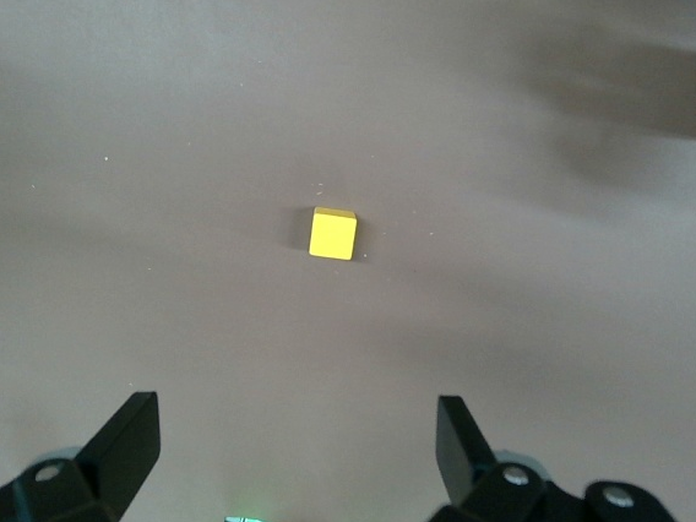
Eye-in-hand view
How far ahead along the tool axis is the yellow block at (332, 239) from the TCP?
The approach depth from the fingertips to the yellow block at (332, 239) is about 0.38 metres.

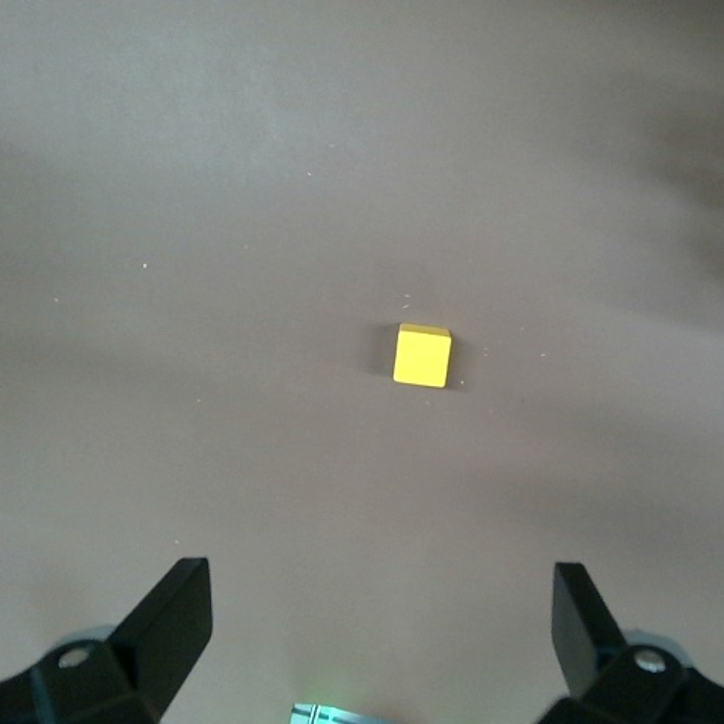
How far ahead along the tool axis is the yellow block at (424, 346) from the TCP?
The approach depth from the fingertips to the yellow block at (424, 346) is about 0.39 metres.

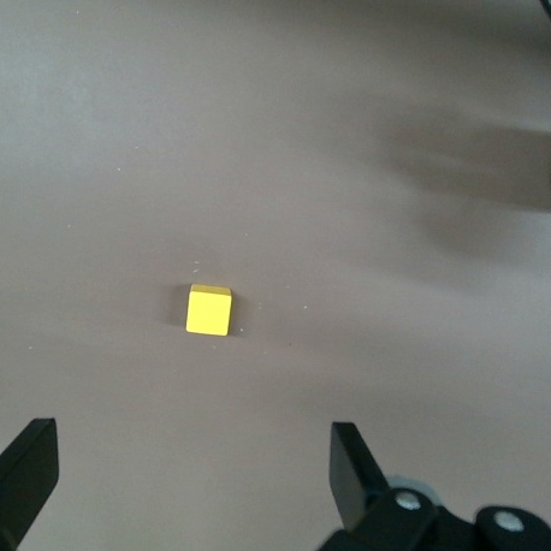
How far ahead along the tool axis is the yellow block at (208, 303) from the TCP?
The approach depth from the fingertips to the yellow block at (208, 303) is about 0.38 metres.

